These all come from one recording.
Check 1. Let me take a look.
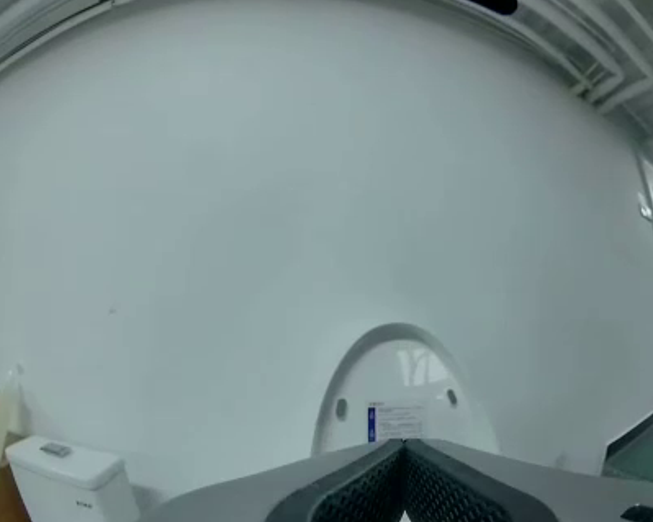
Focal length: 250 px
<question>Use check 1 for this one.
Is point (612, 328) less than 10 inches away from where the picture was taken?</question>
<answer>No</answer>
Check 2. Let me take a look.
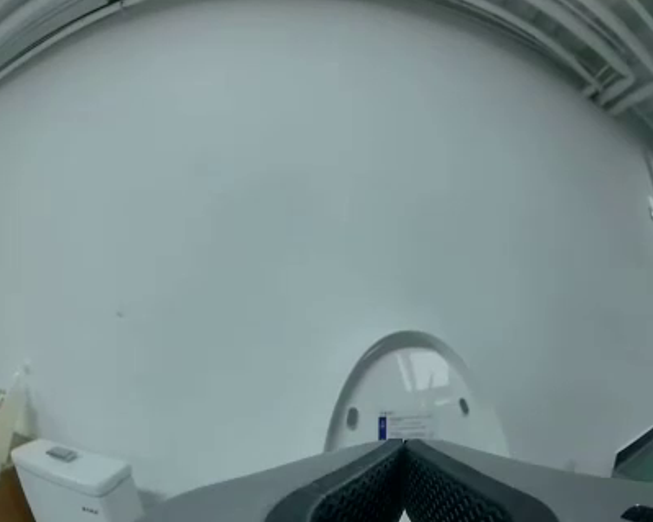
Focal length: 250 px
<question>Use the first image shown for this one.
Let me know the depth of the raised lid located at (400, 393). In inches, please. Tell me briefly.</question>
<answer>The depth is 19 inches.</answer>
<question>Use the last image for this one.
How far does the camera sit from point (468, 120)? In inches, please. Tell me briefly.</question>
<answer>Somewhere near 29 inches.</answer>
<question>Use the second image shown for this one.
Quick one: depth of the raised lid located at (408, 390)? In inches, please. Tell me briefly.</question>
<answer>Close to 18 inches.</answer>
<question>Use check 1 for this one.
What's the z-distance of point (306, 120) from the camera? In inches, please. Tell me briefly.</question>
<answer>Roughly 28 inches from the viewpoint.</answer>
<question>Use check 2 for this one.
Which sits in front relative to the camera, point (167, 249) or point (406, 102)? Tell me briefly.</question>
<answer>Point (167, 249).</answer>
